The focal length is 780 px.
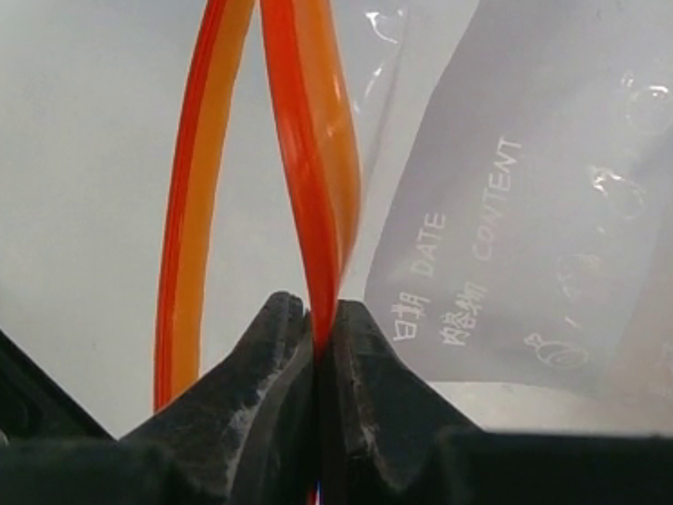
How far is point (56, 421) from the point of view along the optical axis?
1.475 feet

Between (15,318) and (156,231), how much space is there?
4.77 inches

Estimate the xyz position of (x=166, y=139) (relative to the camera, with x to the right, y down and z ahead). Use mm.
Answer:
(-98, -65, 444)

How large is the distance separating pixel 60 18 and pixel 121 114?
0.095 m

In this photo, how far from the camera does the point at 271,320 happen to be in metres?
0.132

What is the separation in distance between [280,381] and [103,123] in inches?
15.93

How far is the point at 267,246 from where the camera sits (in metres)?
0.405

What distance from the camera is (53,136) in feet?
1.606

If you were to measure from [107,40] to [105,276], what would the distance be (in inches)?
5.84

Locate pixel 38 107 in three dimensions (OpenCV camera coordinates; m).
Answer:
(-0.194, -0.095, 0.499)

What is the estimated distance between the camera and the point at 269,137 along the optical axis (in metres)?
0.411

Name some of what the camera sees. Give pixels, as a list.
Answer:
- zipper (293,55)

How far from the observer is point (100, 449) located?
40 millimetres

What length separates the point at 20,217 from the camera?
0.495m

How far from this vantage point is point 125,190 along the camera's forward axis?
456mm
